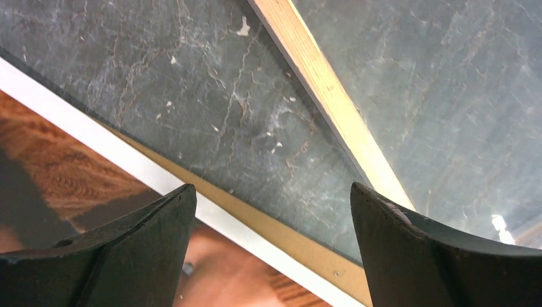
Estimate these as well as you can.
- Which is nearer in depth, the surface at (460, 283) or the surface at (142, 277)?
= surface at (460, 283)
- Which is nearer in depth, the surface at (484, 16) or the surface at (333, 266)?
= surface at (484, 16)
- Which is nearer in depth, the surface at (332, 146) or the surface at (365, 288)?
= surface at (332, 146)
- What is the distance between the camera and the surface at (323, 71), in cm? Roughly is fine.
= 17
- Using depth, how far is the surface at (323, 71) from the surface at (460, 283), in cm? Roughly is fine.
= 14
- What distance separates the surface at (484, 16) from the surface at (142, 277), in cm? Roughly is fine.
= 24
